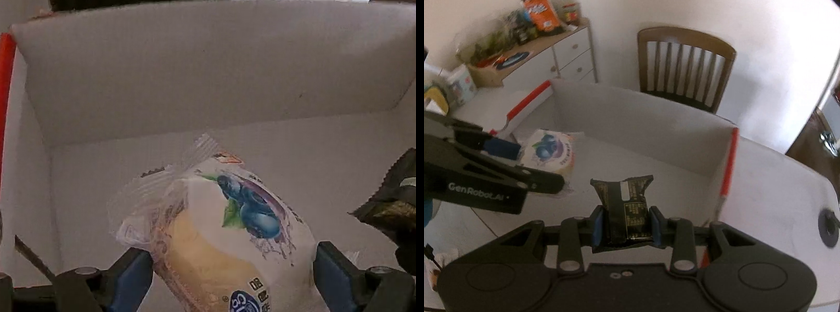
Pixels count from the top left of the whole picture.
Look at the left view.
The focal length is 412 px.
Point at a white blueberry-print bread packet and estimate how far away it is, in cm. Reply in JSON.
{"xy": [232, 242], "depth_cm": 13.3}
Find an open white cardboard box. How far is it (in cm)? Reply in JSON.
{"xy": [226, 72], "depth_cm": 24.8}
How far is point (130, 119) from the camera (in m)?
0.264
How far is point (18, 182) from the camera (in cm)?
17.5
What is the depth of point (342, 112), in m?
0.311
